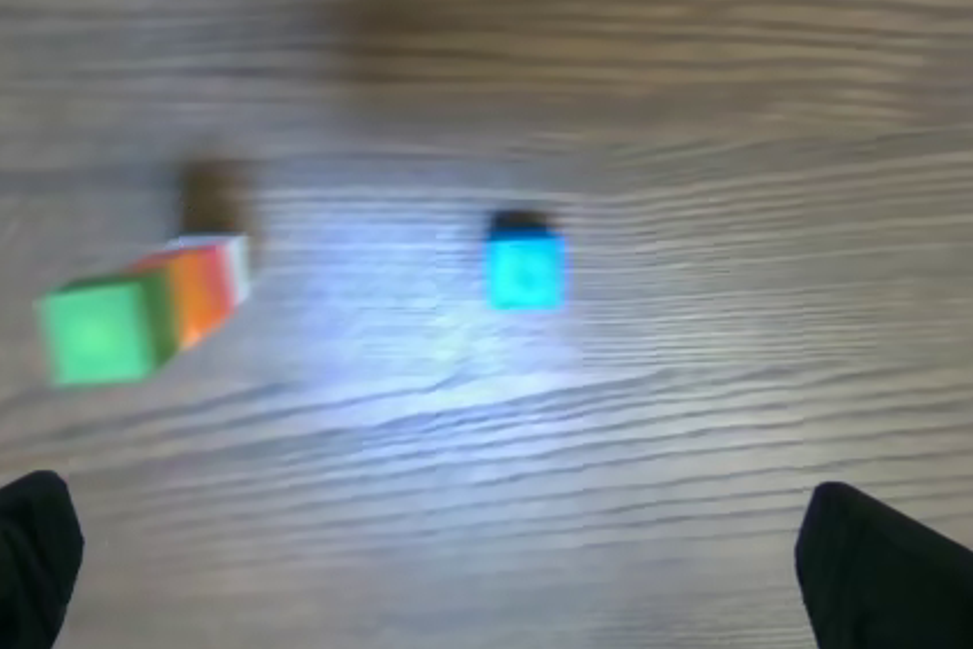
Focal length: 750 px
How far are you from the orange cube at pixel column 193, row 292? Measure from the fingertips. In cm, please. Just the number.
16.0
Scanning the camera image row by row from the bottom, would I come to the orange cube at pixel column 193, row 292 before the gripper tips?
no
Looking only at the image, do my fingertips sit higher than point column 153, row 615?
yes
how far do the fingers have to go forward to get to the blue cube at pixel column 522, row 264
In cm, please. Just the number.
16.8
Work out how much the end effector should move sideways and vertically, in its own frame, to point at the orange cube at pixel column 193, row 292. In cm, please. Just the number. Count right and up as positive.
(-7.8, -3.9)
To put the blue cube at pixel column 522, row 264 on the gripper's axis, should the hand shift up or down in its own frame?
down
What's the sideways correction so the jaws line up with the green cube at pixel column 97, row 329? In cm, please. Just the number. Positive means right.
-9.1
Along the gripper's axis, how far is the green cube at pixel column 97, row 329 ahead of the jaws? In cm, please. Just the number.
9.6
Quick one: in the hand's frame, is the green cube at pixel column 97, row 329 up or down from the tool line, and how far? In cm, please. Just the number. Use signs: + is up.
-2.9
